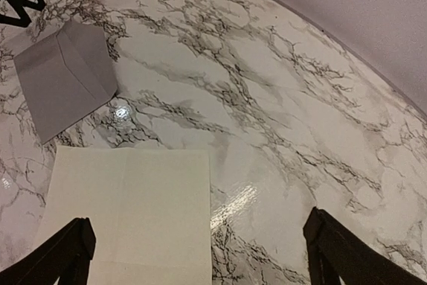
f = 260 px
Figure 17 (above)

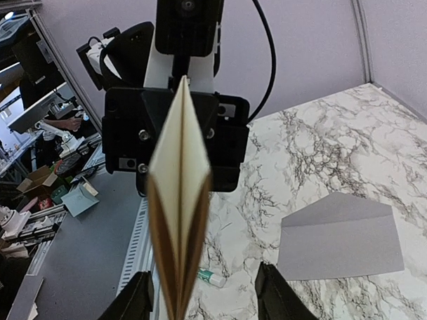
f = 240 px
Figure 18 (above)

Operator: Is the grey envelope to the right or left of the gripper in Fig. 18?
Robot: Right
